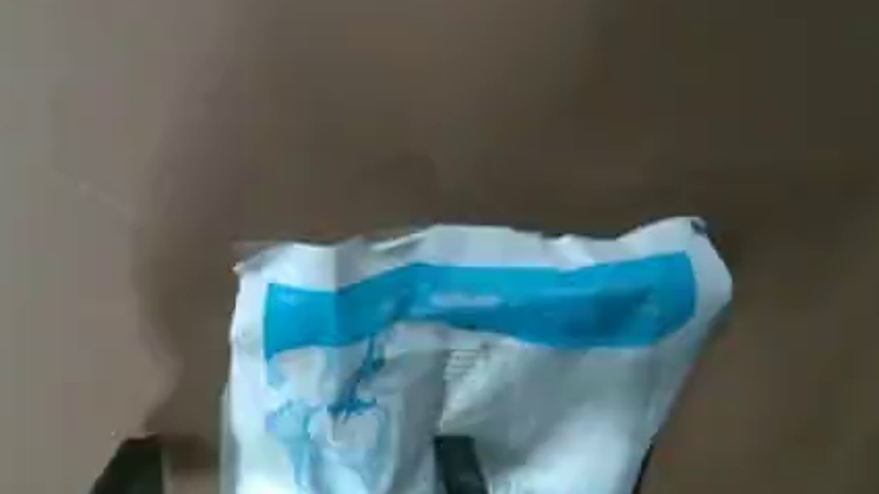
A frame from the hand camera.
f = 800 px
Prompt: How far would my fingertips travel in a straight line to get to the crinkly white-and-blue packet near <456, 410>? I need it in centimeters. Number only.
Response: 3.5

